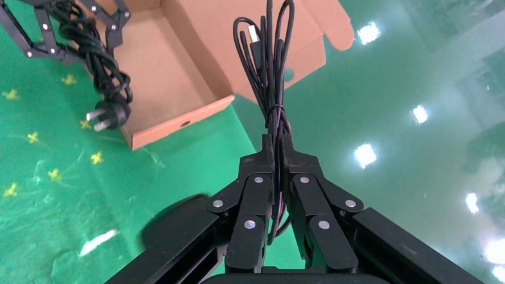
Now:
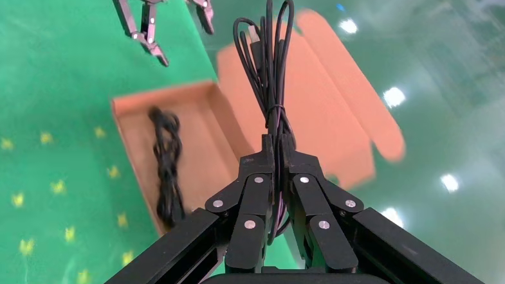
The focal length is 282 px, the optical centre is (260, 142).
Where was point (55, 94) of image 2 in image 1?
out of view
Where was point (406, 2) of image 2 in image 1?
out of view
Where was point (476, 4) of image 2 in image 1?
out of view
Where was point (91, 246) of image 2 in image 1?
[58, 147]
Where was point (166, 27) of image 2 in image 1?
out of view
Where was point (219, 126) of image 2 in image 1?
[176, 34]
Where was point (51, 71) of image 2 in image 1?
out of view
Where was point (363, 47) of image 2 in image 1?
out of view
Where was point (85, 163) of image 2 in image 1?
[37, 71]
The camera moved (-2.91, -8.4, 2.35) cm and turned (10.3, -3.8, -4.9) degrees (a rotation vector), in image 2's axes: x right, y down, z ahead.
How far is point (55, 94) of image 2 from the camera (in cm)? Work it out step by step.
In image 1: out of view, so can't triangulate
Depth by eye ~ 43.4 cm
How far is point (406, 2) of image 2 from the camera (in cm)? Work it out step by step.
In image 1: out of view, so can't triangulate
Depth by eye ~ 176.1 cm
